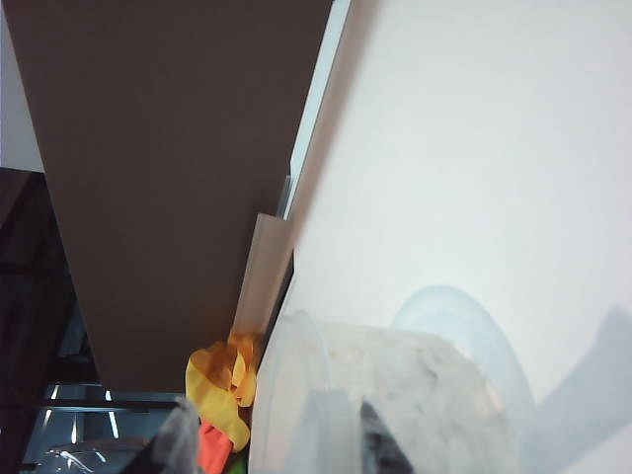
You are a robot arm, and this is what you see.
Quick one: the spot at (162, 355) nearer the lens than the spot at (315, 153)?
No
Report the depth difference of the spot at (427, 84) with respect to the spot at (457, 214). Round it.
The spot at (427, 84) sits 2 inches further back.
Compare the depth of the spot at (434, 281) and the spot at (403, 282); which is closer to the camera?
Pretty sure it's the spot at (434, 281).
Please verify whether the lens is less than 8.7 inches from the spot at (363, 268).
No
